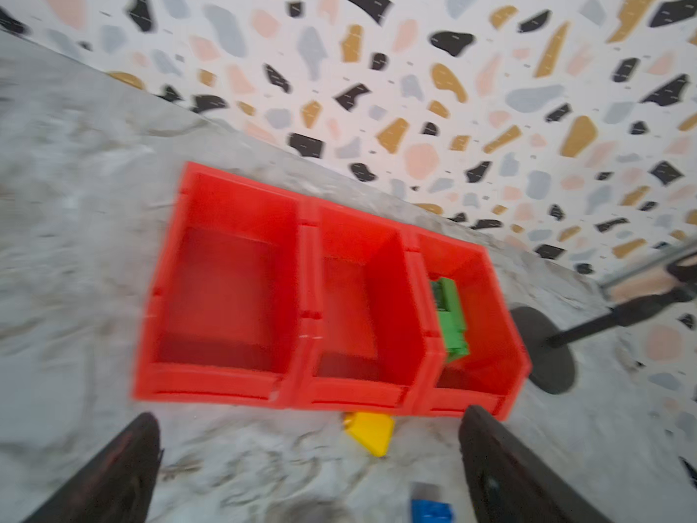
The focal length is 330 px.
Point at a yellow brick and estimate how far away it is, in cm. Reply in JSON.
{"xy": [372, 433], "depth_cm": 30.3}
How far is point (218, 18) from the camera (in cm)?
38.7
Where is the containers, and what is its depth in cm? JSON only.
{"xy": [220, 381], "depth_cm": 25.3}
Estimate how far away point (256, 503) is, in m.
0.26
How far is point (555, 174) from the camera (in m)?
0.51
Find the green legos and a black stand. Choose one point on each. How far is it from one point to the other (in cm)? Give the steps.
Green legos: at (451, 321), depth ≈ 36.6 cm
Black stand: at (551, 345), depth ≈ 45.2 cm
Difference across the image ≈ 18.0 cm
Depth difference = 45.2 - 36.6 = 8.6 cm
Total distance = √(difference across the image² + depth difference²) = √(18.0² + 8.6²) = 19.9 cm
